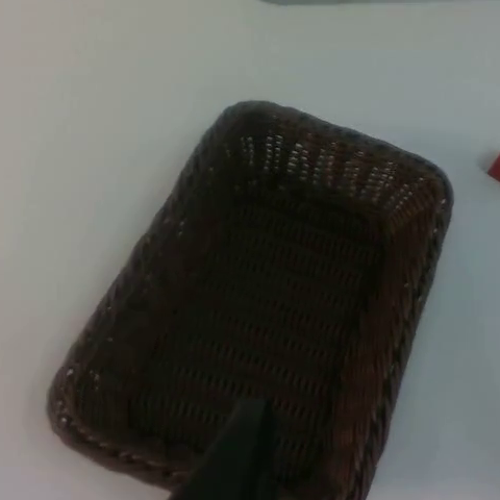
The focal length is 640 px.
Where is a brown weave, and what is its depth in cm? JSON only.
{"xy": [274, 283], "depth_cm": 49.0}
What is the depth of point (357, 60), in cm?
64.1
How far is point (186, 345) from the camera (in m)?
0.456
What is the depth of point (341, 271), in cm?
50.1
